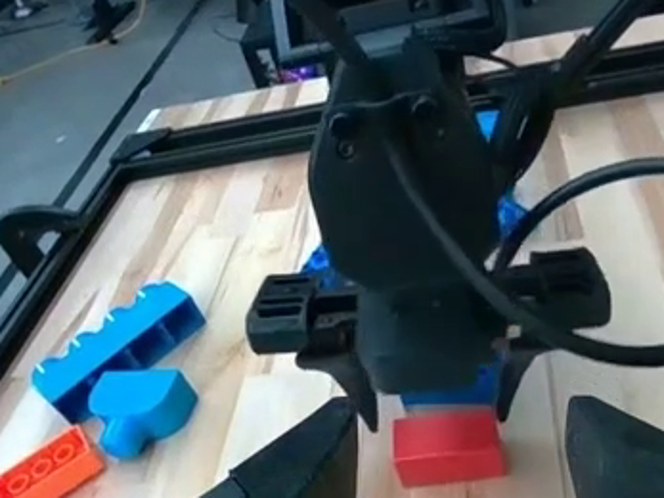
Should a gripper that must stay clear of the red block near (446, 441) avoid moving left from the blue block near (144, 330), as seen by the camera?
no

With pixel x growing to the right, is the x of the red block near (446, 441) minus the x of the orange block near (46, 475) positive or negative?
positive

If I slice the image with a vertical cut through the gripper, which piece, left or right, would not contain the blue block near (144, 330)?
right

